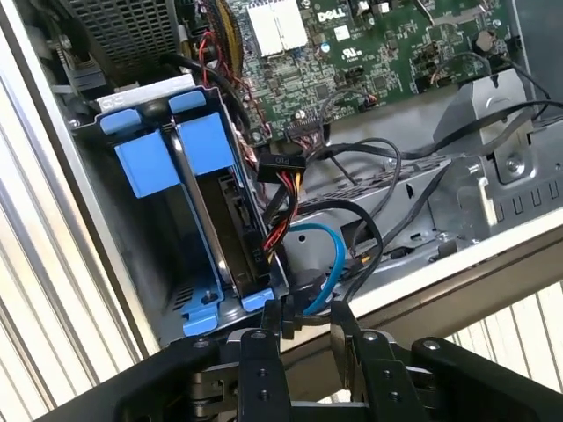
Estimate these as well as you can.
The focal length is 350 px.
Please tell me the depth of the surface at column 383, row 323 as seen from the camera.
182 mm

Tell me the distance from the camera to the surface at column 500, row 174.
275 mm

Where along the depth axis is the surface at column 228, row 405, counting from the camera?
102 mm

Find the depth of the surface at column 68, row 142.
144 mm

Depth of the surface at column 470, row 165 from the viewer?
203 mm

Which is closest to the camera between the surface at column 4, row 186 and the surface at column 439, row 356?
The surface at column 439, row 356

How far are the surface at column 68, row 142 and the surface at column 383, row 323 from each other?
172 mm

